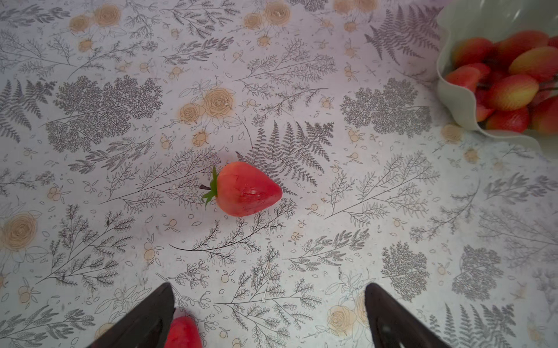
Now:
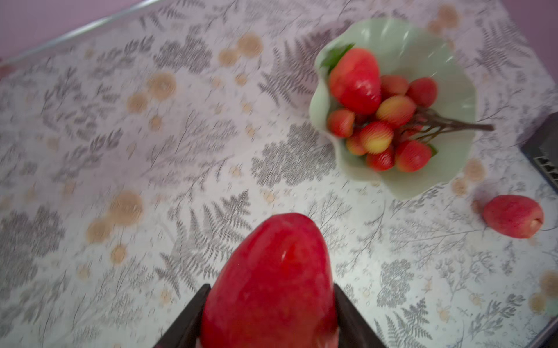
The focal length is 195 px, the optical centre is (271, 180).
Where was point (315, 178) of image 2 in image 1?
[405, 134]
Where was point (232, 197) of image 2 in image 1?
[317, 124]
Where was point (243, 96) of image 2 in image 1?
[349, 41]
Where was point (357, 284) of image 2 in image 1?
[432, 257]
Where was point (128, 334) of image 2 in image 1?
[186, 214]
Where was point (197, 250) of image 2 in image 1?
[271, 161]
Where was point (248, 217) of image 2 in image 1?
[327, 148]
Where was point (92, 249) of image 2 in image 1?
[179, 127]
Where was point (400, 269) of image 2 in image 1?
[487, 260]
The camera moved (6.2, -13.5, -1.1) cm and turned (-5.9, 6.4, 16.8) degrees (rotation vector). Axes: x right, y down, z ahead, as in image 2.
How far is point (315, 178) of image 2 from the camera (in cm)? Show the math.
Same point in image 1: (405, 134)
Lens distortion: small
Without the rotation = (405, 134) rotated by (5.9, -6.4, -16.8) degrees = (359, 83)
Parallax in y = 83 - 178 = -95 px
Pixels from centre = 83 - 180 = -97 px
Depth = (focal length * move down - pixels from centre * move ahead) / parallax = (195 * (-13.5) - (-97) * (-1.1)) / (-95) = (-2632.5 - 106.7) / (-95) = -2739.2 / (-95) = 28.8 cm
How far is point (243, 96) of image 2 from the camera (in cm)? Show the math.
Same point in image 1: (349, 41)
Lens distortion: small, but non-square pixels can throw off triangulation
Depth by eye: about 29.9 cm
